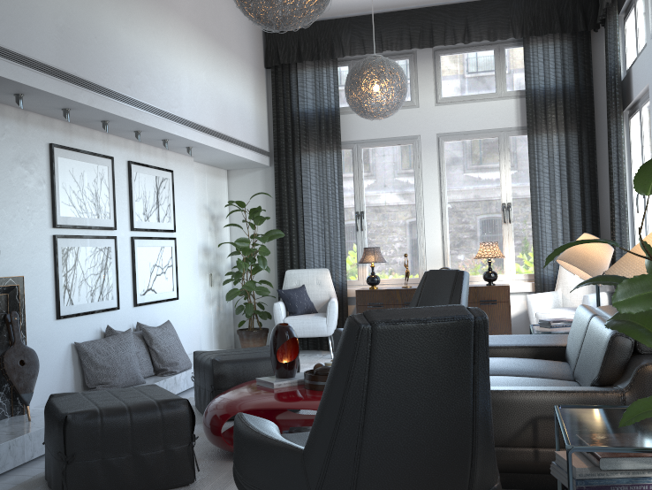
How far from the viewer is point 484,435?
84.2 inches

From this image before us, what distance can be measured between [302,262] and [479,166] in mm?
1964

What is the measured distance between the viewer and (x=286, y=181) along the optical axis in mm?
7929

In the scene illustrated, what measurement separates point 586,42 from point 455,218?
1.99 meters

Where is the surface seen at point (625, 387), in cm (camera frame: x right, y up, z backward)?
(106, -51, -284)

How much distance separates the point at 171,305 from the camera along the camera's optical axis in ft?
21.1

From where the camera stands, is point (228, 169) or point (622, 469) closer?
point (622, 469)

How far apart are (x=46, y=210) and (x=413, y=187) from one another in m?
4.04

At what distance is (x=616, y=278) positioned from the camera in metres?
1.81

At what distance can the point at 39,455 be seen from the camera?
385cm

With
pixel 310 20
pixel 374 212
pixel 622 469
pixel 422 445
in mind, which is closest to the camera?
pixel 422 445

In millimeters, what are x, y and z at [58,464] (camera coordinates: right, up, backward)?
(-1085, -892, -3125)

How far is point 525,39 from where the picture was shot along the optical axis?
7.40m

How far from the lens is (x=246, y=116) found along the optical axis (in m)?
7.34

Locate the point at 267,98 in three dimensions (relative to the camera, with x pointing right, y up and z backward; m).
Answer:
(-0.61, 1.51, -8.06)

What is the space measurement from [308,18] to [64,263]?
2.27 meters

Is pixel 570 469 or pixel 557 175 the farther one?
pixel 557 175

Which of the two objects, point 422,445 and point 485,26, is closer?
point 422,445

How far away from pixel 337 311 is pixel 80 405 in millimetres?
4108

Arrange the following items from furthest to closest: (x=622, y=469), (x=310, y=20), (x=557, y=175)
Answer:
(x=557, y=175) > (x=310, y=20) > (x=622, y=469)

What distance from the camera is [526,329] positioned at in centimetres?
753

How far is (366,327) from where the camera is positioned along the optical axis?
1960 mm

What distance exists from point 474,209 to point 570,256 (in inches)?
109
